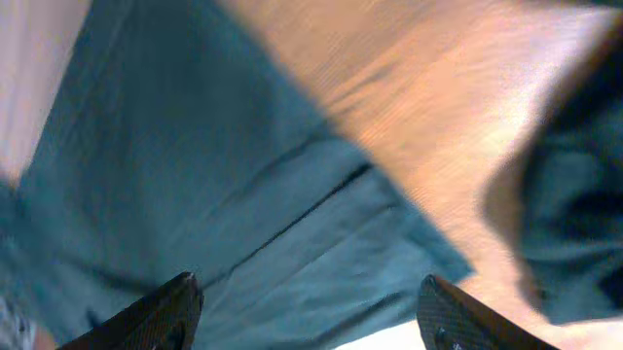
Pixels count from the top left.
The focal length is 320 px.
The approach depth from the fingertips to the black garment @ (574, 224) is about 8.9 centimetres.
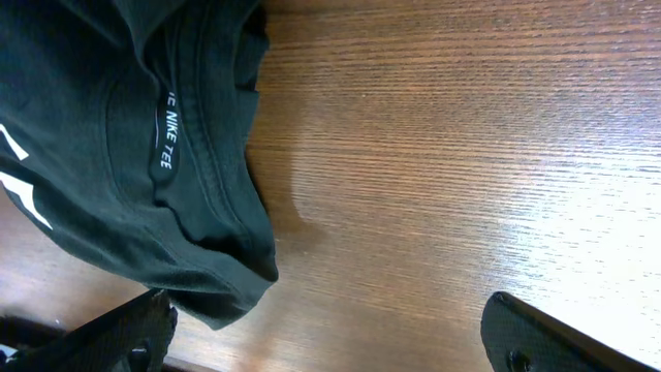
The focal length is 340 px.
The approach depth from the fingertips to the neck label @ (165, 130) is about 7.6 centimetres.
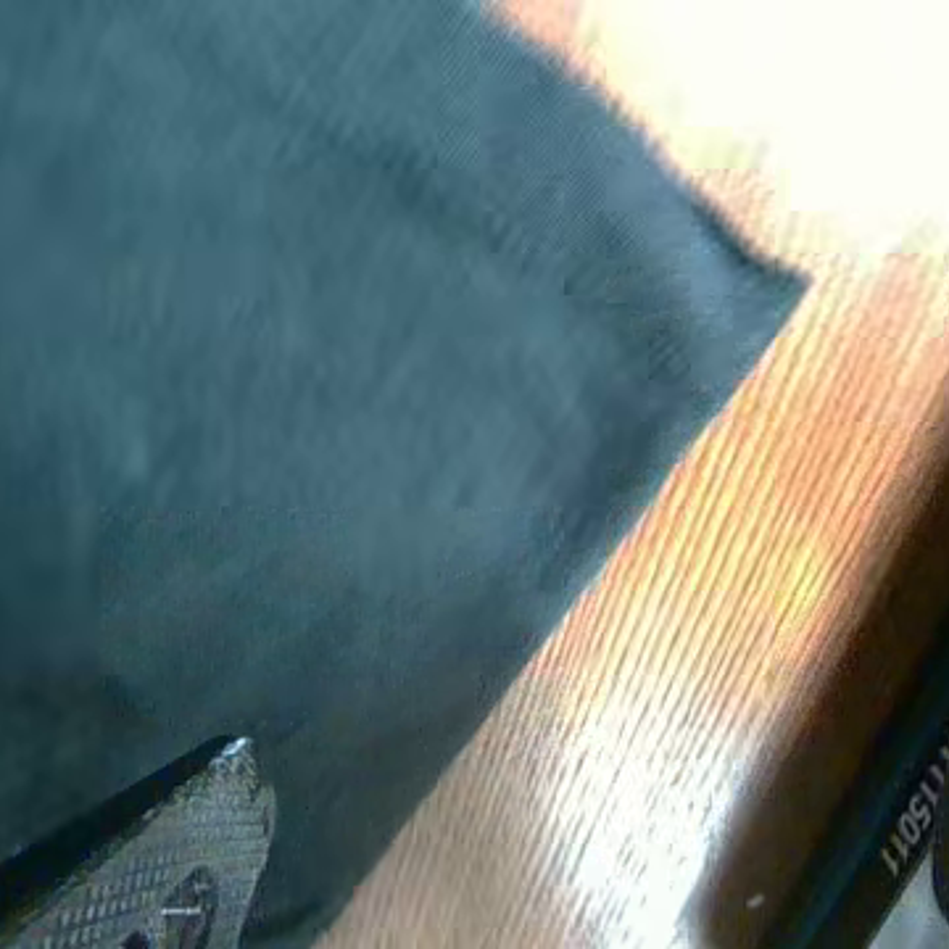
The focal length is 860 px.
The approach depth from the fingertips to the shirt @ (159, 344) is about 4.1 centimetres.
